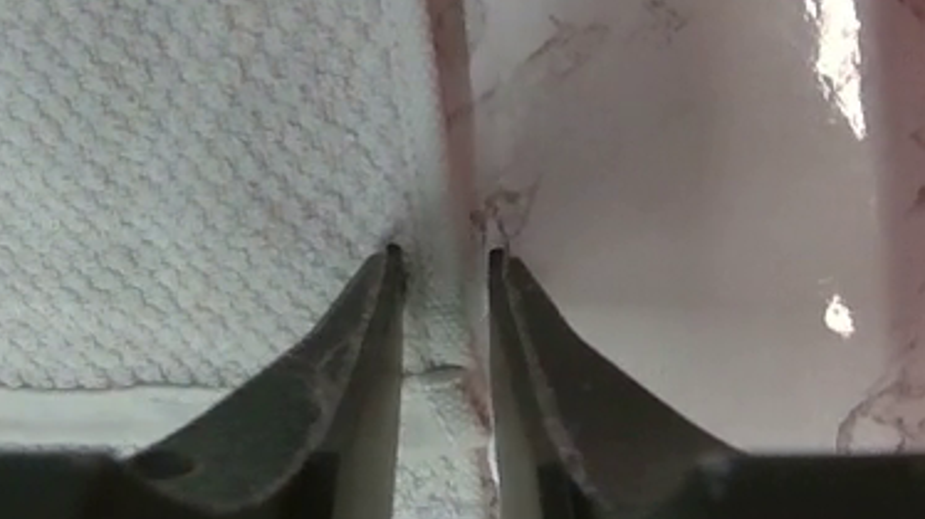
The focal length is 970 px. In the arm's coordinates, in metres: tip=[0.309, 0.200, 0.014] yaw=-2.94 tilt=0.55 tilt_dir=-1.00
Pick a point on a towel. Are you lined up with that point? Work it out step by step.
Towel: at (55, 90)
Where the gripper would land: (442, 278)
Offset right in the image ≈ -0.059 m
Offset up in the image ≈ 0.028 m
Image right, in the arm's axes = (cos(yaw), sin(yaw)) = (cos(-2.94), sin(-2.94)) = (-0.980, -0.200)
Image up, in the arm's axes = (-sin(yaw), cos(yaw)) = (0.200, -0.980)
Move = offset right · image right + offset up · image up = -0.059 · (-0.980, -0.200) + 0.028 · (0.200, -0.980) = (0.063, -0.016) m
Target = tip + move = (0.309, 0.200) + (0.063, -0.016) = (0.372, 0.184) m
Length of the move = √(0.063² + (-0.016)²) = 0.065 m
Lined up (within 0.02 m)? 0.065 ≥ 0.02, so no
